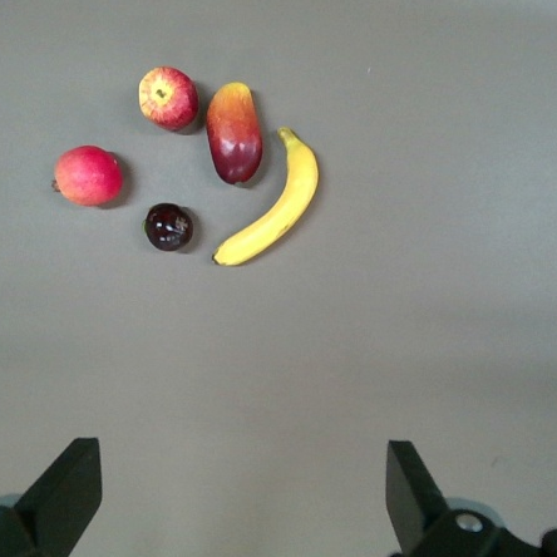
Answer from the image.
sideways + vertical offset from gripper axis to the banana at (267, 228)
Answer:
right: 2 millimeters and up: 88 millimeters
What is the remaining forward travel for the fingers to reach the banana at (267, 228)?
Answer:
441 millimeters
